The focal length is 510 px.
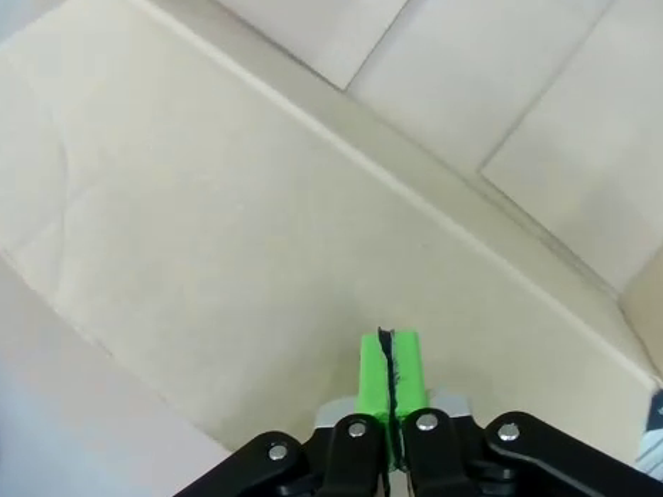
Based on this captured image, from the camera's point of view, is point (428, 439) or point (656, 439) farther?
point (656, 439)

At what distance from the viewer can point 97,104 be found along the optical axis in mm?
184

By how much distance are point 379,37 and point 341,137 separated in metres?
0.103

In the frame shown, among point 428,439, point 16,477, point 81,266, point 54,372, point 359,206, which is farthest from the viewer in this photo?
point 16,477

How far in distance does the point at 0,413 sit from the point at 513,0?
2691mm

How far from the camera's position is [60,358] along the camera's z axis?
0.460 metres

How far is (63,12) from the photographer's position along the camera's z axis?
0.648 feet

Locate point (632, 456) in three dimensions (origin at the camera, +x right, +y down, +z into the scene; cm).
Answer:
(13.6, 9.7, 19.3)

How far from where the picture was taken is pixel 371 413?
0.373 ft

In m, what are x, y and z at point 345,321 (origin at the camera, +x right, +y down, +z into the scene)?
(0.005, 0.026, 0.178)

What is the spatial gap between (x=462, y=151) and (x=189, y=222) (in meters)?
0.184

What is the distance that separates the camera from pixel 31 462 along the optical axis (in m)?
2.139

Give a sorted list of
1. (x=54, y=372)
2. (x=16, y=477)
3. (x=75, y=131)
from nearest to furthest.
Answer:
(x=75, y=131), (x=54, y=372), (x=16, y=477)

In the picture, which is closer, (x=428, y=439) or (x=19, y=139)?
(x=428, y=439)

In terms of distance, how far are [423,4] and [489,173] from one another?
10.9cm

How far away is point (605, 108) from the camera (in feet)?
0.874

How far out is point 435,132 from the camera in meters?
0.299

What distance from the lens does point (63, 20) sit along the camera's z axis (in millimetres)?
195

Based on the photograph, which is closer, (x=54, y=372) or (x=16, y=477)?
(x=54, y=372)

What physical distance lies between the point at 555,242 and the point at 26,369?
52.9 centimetres

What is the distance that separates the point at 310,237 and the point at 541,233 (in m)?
0.176

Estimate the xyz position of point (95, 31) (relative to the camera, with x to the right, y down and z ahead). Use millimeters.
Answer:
(-107, -95, 199)

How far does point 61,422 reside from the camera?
19.63 inches
